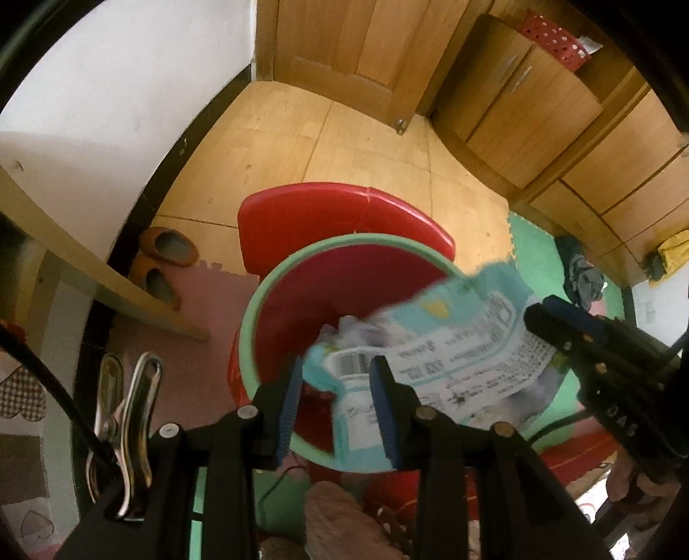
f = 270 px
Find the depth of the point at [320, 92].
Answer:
Measured from the camera, the point at [320, 92] is 103.1 centimetres away.
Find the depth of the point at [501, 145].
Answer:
Measured from the camera, the point at [501, 145] is 81.3 centimetres away.
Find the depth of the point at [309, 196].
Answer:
Measured from the camera, the point at [309, 196] is 27.9 centimetres away.
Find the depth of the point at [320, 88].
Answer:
Measured from the camera, the point at [320, 88] is 101.2 centimetres away.
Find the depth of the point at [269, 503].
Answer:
Measured from the camera, the point at [269, 503] is 54.3 centimetres away.
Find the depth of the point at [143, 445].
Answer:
Measured from the camera, the point at [143, 445] is 5.4 centimetres away.
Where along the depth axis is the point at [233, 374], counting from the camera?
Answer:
From the viewpoint of this photo, the point at [233, 374] is 41.6 centimetres away.
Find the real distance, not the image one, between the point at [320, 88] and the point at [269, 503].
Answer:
The point at [320, 88] and the point at [269, 503] sit about 165.8 centimetres from each other.
